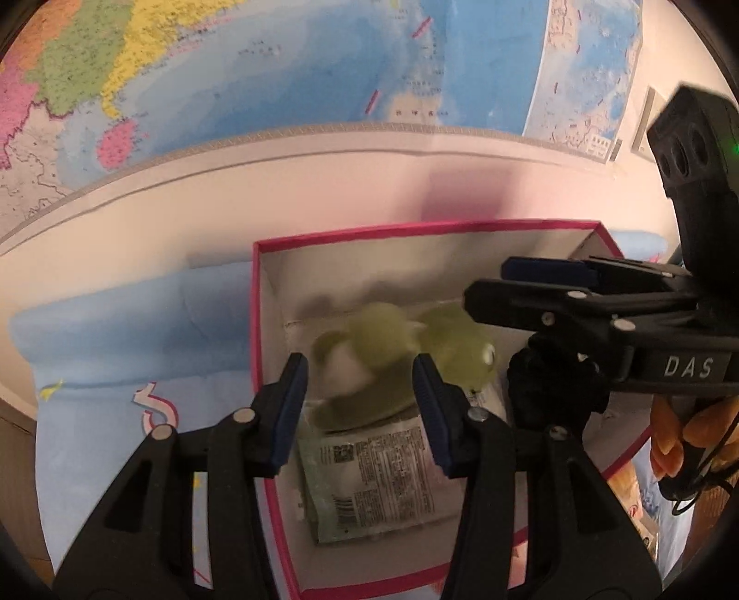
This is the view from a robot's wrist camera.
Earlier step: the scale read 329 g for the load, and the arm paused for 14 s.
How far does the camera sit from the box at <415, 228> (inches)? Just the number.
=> 5.9
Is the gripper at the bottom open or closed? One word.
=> Open
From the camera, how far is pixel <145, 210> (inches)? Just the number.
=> 5.6
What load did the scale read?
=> The scale read 329 g.
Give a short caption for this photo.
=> Grippers over a pink-rimmed box
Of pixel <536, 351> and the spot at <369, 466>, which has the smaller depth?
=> spot at <369, 466>
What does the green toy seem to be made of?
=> It seems to be made of soft plush fabric.
